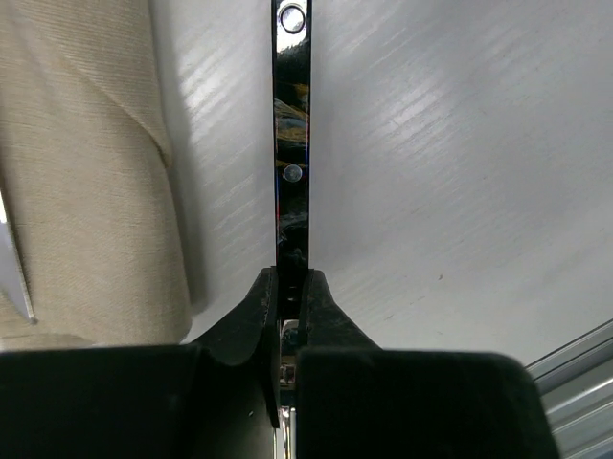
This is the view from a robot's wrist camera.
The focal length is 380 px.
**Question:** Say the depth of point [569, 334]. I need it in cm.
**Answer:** 18.6 cm

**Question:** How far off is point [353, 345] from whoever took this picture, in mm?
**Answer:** 76 mm

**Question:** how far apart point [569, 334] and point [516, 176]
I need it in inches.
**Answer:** 3.7 in

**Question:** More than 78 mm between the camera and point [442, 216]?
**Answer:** yes

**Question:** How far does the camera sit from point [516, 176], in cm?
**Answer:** 14.9 cm

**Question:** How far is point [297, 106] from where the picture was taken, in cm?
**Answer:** 11.2 cm

